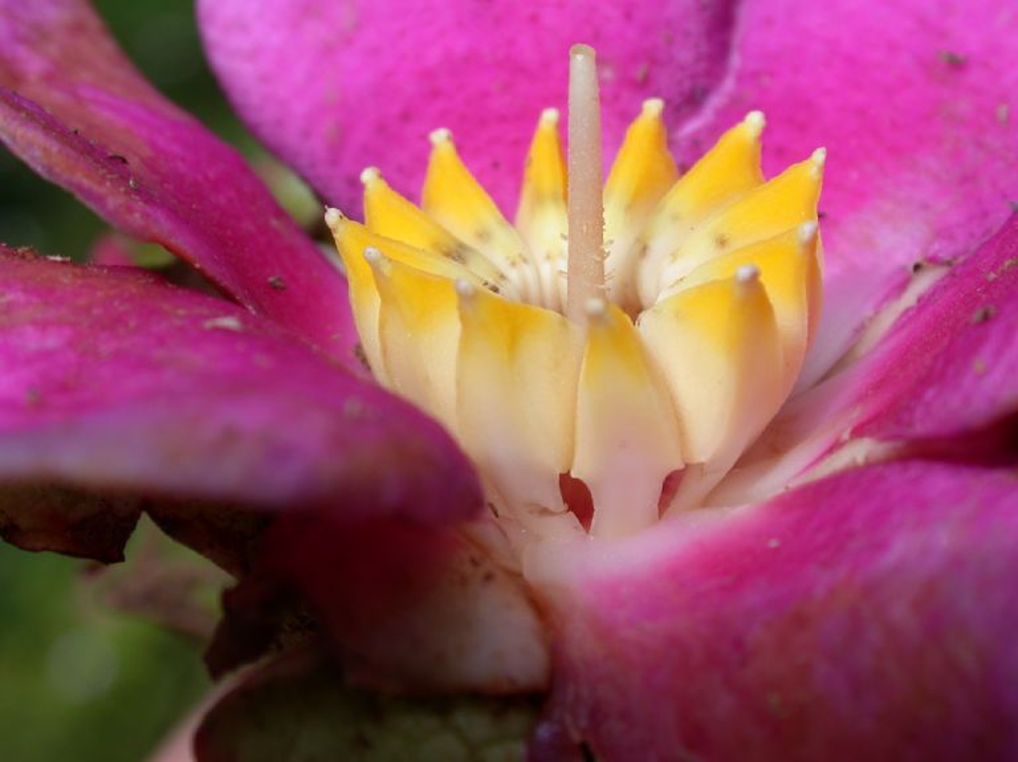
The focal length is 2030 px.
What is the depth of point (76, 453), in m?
0.054
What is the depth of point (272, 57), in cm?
8.8
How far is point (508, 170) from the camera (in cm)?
8.8
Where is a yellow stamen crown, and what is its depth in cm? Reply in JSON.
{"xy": [624, 346], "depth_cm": 6.7}
